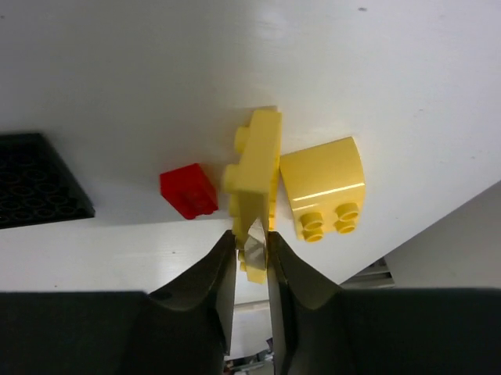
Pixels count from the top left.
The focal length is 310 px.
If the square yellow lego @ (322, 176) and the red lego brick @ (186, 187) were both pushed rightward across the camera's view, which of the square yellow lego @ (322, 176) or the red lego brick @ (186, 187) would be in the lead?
the square yellow lego
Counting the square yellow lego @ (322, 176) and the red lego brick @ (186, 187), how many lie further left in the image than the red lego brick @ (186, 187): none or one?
none
